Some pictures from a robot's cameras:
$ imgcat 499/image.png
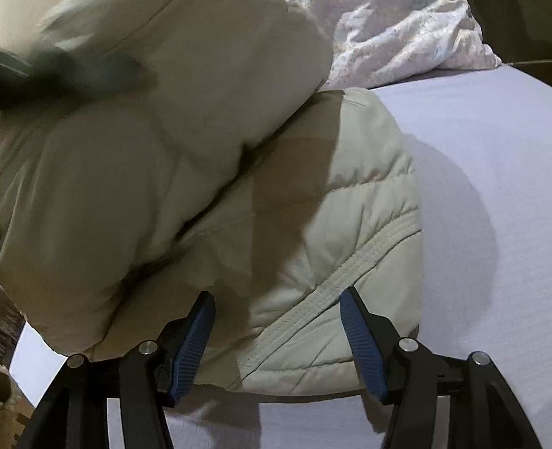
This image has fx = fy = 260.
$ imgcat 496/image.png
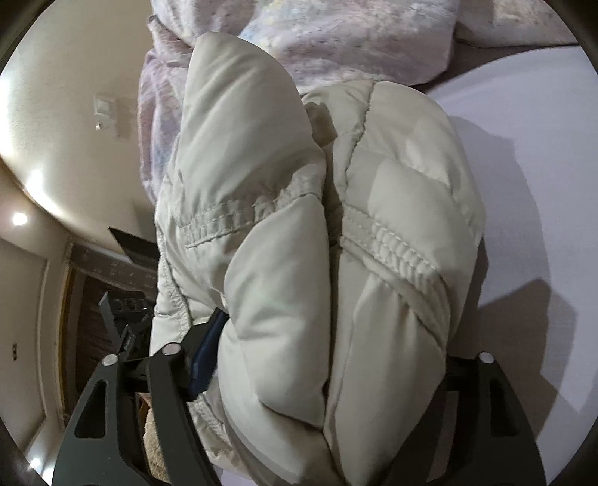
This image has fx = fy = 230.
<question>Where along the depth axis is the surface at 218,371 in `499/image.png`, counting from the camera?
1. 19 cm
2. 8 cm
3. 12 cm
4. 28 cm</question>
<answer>3.</answer>
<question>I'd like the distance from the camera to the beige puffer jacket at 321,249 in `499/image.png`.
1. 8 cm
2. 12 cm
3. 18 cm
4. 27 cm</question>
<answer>2.</answer>
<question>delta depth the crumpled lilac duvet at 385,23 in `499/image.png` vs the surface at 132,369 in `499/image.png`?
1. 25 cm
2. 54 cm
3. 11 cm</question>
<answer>1.</answer>
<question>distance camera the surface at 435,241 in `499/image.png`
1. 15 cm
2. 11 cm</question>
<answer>1.</answer>
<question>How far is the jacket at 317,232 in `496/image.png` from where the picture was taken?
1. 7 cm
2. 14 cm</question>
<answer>1.</answer>
